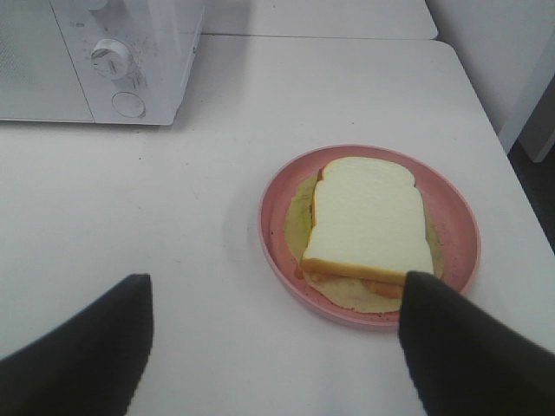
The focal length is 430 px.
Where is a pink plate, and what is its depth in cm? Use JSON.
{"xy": [449, 211], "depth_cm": 42.9}
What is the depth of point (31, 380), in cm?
6.8
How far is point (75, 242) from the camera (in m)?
0.42
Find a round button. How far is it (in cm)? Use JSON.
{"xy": [127, 104], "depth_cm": 49.6}
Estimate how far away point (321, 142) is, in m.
0.53
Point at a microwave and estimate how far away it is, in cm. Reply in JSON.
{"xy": [83, 61], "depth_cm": 45.5}
